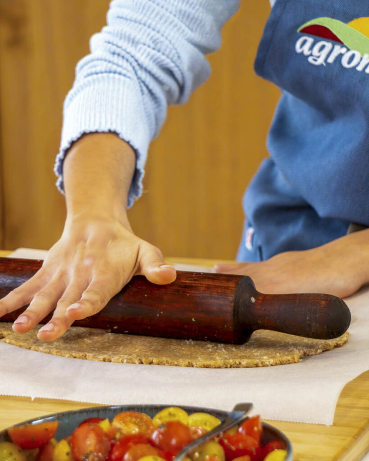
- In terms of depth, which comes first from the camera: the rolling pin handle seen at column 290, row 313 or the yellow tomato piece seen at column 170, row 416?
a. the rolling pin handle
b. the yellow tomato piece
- b. the yellow tomato piece
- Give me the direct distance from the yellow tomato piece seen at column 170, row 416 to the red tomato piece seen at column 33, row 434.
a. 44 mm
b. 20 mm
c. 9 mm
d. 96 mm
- d. 96 mm
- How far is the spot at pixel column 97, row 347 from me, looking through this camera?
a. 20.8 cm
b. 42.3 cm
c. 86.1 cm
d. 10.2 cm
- c. 86.1 cm
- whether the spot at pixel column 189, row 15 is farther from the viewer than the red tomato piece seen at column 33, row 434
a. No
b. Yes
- b. Yes
